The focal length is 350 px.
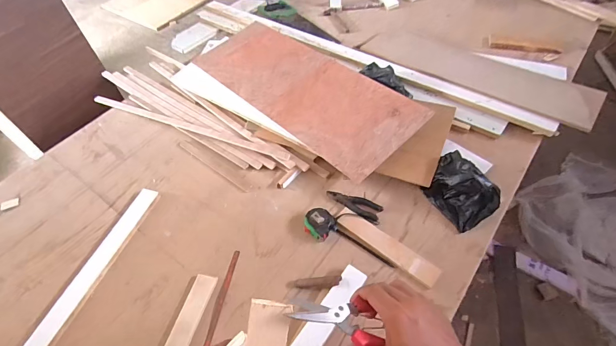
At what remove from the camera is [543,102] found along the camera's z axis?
3.523ft

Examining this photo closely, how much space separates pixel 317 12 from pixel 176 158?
0.912 metres

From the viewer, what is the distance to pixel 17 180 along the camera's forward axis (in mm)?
1079

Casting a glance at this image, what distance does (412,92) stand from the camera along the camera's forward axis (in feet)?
3.653

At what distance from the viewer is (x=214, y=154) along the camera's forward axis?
106.6 cm

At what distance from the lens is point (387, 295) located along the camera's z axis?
420 mm

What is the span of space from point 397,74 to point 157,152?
2.650 feet

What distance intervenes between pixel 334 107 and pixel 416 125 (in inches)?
9.58

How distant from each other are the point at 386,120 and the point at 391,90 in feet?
0.401

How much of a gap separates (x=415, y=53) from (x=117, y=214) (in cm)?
112.9

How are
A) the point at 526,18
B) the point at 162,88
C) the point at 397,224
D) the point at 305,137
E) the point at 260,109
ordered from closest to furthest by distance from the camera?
the point at 397,224, the point at 305,137, the point at 260,109, the point at 162,88, the point at 526,18

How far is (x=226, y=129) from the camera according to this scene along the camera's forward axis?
1118 mm

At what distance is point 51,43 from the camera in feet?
5.307

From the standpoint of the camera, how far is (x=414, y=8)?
1.504 m

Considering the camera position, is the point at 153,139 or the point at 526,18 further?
the point at 526,18

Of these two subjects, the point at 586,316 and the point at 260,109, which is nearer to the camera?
the point at 260,109

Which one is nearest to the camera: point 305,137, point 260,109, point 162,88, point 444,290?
point 444,290

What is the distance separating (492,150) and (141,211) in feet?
3.224

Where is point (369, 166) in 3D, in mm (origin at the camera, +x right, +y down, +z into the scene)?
(159, -16, 918)

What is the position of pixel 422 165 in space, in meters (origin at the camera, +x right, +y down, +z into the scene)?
(0.298, -0.020, 0.926)

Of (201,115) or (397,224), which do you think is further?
(201,115)

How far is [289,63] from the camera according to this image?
1206mm

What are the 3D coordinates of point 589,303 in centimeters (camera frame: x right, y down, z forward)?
(119.4, 55.5, 150.1)
